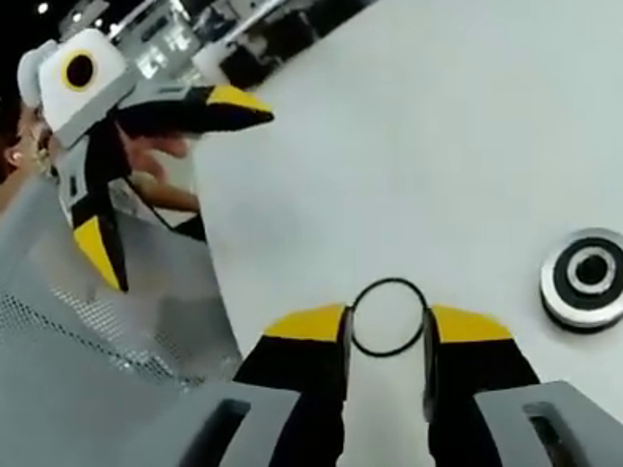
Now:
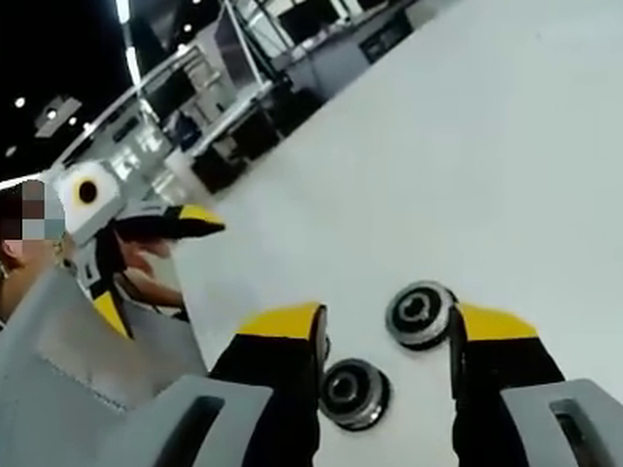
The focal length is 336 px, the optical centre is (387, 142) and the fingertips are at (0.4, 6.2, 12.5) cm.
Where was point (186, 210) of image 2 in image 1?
[217, 92]
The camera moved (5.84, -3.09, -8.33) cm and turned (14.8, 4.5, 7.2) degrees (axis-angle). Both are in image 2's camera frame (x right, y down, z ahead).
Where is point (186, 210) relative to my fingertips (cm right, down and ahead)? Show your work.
Same point in image 1: (217, 92)
Lens distortion: too large to triangulate
Depth by eye ~ 27.2 cm
Right of the camera ~ -18.9 cm
Down from the camera ~ 6.4 cm
Offset = (right, down, depth) - fingertips = (-18.9, 6.4, 27.2) - (0.4, 6.2, 12.5) = (-19.3, 0.2, 14.7) cm
Between the fingers? no
